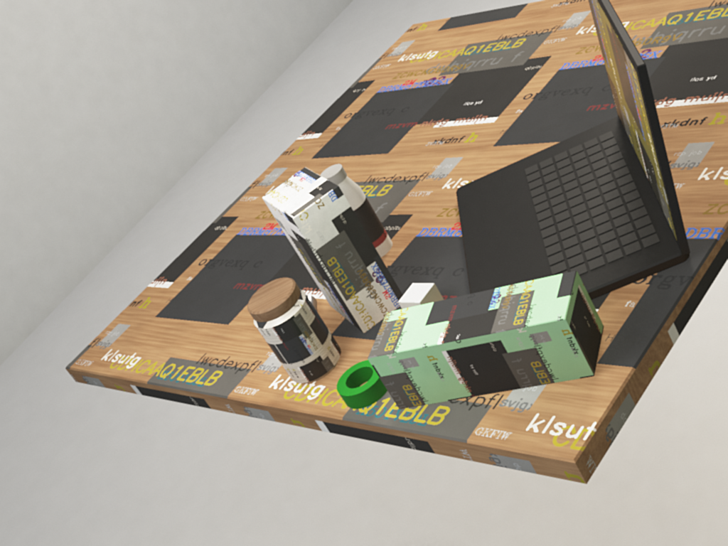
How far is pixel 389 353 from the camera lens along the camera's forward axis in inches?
42.23

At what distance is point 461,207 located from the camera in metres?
1.36

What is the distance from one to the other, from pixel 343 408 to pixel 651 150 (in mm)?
401

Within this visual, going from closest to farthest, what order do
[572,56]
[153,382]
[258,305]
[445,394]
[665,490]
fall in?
[445,394], [258,305], [153,382], [572,56], [665,490]

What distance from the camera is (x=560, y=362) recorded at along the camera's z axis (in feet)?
3.34

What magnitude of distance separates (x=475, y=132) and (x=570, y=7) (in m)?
0.33

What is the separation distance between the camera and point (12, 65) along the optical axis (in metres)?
3.75

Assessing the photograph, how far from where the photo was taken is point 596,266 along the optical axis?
44.41 inches

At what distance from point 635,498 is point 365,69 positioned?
264.1cm

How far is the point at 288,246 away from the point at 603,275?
546 millimetres

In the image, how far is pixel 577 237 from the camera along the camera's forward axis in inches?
46.81

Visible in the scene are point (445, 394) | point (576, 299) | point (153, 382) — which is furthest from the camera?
point (153, 382)

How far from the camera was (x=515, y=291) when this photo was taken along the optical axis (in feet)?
3.46

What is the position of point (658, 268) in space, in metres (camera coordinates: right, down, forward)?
(0.284, -0.004, 1.089)

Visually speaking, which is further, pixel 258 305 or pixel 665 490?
pixel 665 490

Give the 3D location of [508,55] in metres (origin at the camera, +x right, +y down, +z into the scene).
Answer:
(0.218, -0.328, 1.700)

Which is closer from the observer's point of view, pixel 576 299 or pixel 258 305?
pixel 576 299

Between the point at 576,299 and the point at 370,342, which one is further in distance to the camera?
the point at 370,342

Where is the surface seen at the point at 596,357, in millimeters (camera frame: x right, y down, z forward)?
(213, 78, 1031)

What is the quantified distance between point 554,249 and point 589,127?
0.888 ft

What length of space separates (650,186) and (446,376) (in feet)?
1.05

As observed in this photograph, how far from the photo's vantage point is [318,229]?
1.20 meters

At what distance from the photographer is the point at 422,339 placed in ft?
3.49
